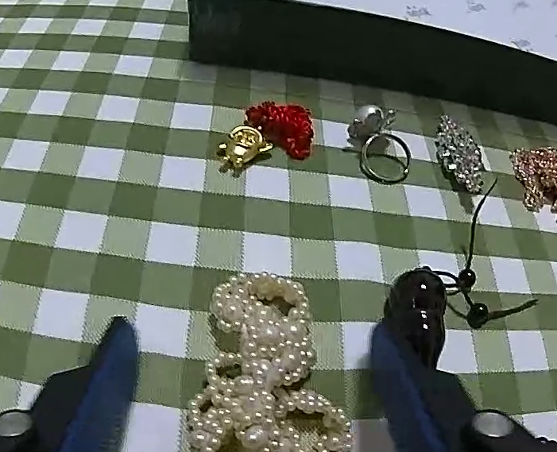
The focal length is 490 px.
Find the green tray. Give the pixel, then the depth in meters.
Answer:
[454, 85], 0.206 meters

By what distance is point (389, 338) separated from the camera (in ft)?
0.37

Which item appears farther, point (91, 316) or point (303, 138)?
point (303, 138)

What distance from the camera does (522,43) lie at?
27.0 centimetres

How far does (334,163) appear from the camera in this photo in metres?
0.18

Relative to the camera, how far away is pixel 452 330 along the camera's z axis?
14.4 centimetres

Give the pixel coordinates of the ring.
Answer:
(384,158)

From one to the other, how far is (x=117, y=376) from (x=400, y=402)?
0.199 feet

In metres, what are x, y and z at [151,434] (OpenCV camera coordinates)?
(-0.031, 0.052, 0.112)

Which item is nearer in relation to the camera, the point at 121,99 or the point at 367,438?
the point at 367,438

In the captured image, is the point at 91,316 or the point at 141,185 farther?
the point at 141,185

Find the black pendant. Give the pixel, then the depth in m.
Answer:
[419, 323], 0.130 m

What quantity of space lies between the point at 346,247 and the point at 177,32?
0.13m

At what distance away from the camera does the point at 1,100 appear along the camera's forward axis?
171 millimetres

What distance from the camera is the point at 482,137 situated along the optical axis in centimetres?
20.3

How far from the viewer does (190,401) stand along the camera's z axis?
0.367 feet

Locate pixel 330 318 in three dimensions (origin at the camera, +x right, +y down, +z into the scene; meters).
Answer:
(0.015, 0.027, 0.140)

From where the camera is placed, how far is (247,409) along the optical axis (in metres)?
0.11

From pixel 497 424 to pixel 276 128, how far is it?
0.13 metres

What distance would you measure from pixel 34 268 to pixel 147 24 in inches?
5.41
